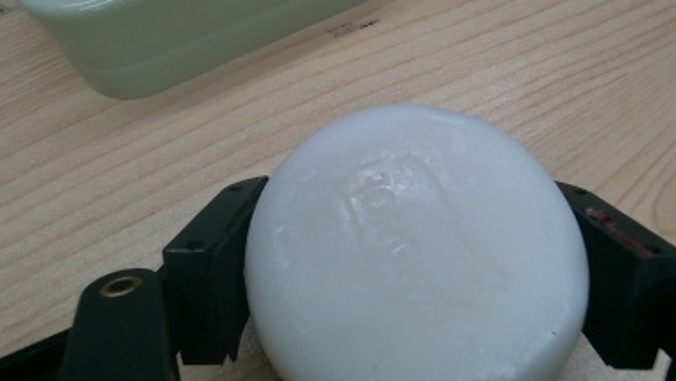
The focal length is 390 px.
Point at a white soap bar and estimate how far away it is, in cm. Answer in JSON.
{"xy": [417, 265], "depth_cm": 6.6}
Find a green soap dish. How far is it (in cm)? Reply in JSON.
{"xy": [145, 24], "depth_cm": 10.9}
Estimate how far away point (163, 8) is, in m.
0.109
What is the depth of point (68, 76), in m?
0.131
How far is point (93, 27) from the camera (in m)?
0.104
